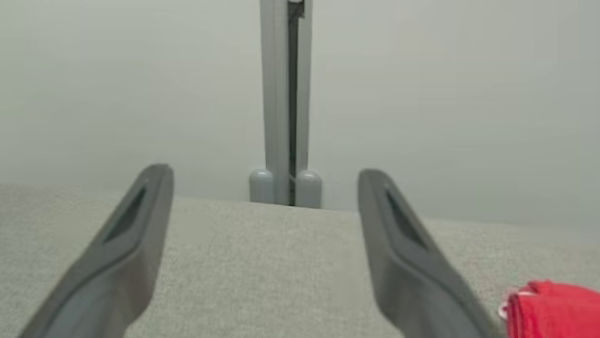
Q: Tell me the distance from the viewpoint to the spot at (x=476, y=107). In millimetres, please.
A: Maybe 615 mm.
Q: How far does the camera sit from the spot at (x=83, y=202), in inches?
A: That's 17 in.
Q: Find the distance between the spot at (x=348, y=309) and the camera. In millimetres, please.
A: Estimated at 298 mm.
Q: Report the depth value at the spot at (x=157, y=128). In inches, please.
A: It's 27 in away.
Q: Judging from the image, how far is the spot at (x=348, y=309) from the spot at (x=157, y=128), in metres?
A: I get 0.48 m.
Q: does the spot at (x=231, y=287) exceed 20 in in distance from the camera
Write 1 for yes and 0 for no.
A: 0
